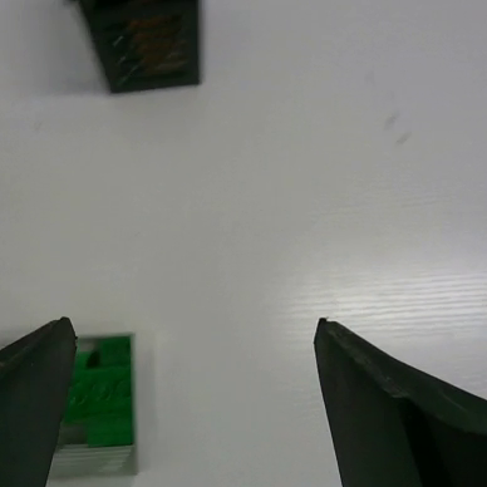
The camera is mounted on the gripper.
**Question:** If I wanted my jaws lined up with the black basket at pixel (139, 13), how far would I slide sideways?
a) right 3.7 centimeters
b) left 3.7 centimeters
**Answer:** b

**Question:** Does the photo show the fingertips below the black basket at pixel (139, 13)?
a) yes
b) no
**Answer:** a

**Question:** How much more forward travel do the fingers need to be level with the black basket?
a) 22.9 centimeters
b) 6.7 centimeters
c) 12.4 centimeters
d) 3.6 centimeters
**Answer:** a

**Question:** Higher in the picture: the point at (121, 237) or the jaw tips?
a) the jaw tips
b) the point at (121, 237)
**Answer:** b

